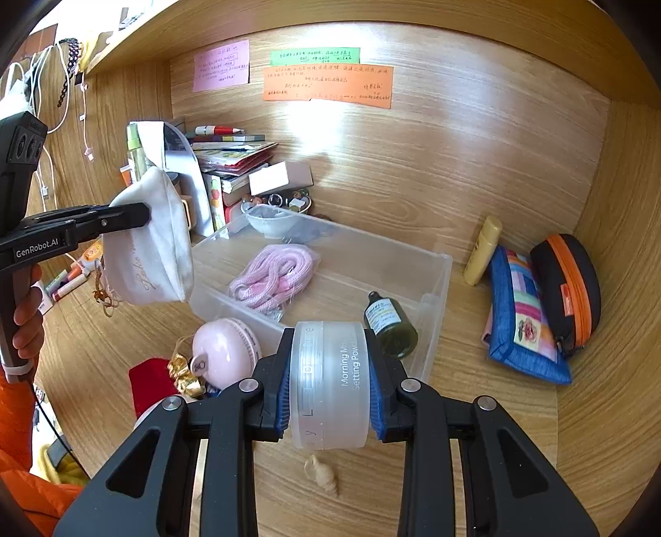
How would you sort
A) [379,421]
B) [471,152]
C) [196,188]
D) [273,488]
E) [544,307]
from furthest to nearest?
[196,188] → [471,152] → [544,307] → [273,488] → [379,421]

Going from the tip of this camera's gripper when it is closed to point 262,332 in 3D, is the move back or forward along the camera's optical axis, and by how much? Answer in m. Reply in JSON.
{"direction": "forward", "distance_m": 0.067}

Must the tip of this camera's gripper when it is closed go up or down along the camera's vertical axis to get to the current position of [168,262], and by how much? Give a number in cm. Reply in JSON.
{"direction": "up", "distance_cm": 4.6}

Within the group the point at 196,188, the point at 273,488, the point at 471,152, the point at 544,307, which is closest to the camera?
the point at 273,488

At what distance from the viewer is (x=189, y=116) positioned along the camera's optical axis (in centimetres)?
40.3

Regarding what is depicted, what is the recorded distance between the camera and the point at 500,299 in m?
0.24

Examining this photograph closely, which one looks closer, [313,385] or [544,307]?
[313,385]

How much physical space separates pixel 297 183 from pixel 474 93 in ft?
0.93

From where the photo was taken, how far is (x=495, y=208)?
0.30 m

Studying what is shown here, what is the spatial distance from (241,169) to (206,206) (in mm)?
84

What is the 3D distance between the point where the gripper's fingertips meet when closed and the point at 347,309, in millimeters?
165

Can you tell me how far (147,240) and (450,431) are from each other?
0.22m

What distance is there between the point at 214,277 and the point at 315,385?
281 millimetres

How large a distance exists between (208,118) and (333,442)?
54.0 centimetres

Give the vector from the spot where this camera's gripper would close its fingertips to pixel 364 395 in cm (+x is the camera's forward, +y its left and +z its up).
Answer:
(-4.4, -1.3, -0.7)

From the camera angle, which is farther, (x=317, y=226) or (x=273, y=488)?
(x=317, y=226)

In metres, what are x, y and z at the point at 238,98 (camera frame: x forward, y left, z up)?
(0.351, 0.155, 0.308)

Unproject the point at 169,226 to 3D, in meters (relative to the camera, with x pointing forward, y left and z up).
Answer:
(0.168, 0.121, 0.037)

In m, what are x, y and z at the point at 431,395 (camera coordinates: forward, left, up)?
(0.069, -0.033, -0.038)

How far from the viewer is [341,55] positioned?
254 mm

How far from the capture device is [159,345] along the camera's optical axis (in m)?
0.23

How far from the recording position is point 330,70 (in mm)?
274

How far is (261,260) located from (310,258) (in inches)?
2.43

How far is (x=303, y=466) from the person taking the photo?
6.34 inches

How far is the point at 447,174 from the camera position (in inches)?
12.00

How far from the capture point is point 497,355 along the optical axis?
200 mm

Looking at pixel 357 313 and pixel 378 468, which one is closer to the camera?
pixel 378 468
